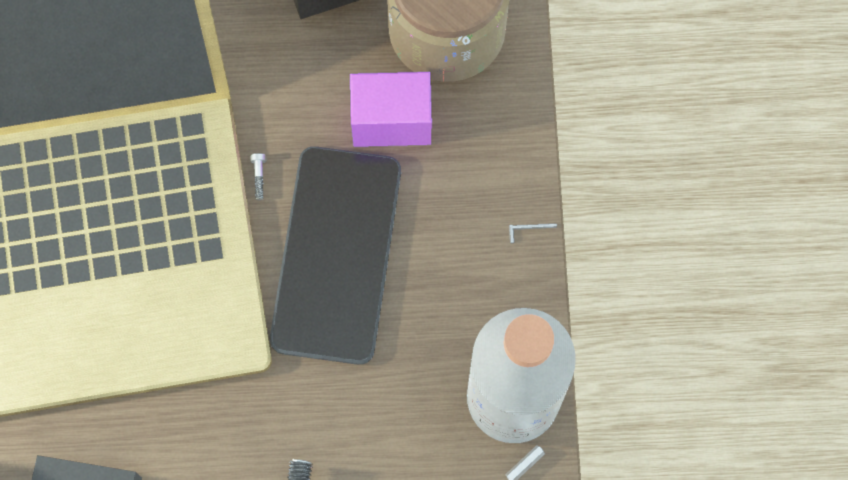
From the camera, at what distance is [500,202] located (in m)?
1.339

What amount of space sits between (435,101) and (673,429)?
0.967m

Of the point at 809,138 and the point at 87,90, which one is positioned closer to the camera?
the point at 87,90

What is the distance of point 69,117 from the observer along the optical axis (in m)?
1.335

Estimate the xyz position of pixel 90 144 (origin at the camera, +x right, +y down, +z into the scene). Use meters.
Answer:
(-0.241, -0.069, 1.336)

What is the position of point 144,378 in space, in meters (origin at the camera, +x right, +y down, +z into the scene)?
(-0.195, 0.097, 1.292)

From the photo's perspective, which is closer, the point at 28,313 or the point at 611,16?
the point at 28,313

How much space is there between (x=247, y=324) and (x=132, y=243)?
0.102m

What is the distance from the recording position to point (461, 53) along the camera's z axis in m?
1.305

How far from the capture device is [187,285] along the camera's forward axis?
1310 millimetres

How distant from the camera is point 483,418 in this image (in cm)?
125.0

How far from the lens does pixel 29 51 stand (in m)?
1.267

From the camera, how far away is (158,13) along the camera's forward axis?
4.123 feet

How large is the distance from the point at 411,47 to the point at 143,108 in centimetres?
20.1

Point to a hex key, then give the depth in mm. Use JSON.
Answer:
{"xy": [527, 227], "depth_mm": 1331}

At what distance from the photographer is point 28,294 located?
4.290 feet
